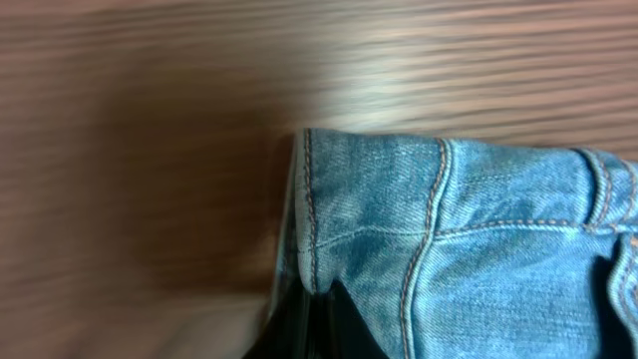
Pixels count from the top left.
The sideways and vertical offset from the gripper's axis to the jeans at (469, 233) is 46 mm right and 15 mm up.
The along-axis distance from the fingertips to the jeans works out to 10 mm.
